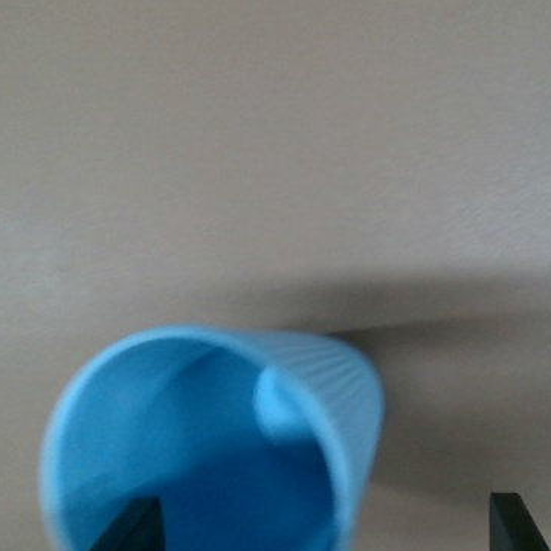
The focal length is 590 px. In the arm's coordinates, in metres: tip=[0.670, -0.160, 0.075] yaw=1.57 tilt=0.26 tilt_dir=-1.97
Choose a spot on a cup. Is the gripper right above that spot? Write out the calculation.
Cup: at (217, 475)
Where the gripper would land: (360, 465)
Offset right in the picture ~ -0.053 m
Offset up in the picture ~ -0.006 m
Picture right, in the arm's axes = (cos(yaw), sin(yaw)) = (cos(1.57), sin(1.57)) = (0.001, 1.000)
Picture up, in the arm's axes = (-sin(yaw), cos(yaw)) = (-1.000, 0.001)
Move = offset right * picture right + offset up * picture up = -0.053 * (0.001, 1.000) + (-0.006) * (-1.000, 0.001) = (0.006, -0.053) m
New position = tip + move = (0.670, -0.160) + (0.006, -0.053) = (0.676, -0.213) m
Distance to move = sqrt(0.006**2 + (-0.053)**2) = 0.053 m
Lined up (within 0.02 m)? 0.053 >= 0.02, so no
